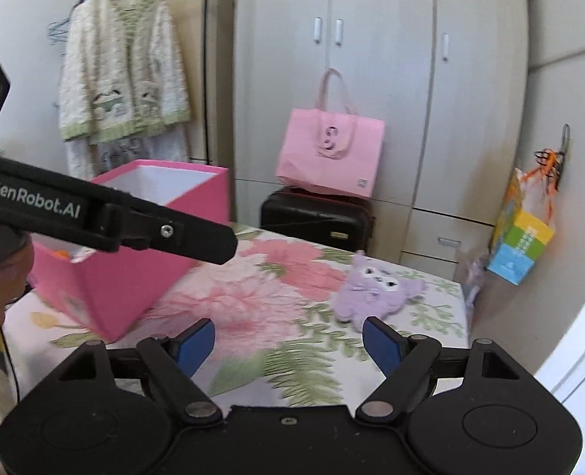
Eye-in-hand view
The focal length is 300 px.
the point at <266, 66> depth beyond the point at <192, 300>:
598 mm
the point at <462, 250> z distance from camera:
1021 mm
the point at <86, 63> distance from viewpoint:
724 mm
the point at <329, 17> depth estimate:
798 mm
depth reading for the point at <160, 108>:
1067 mm
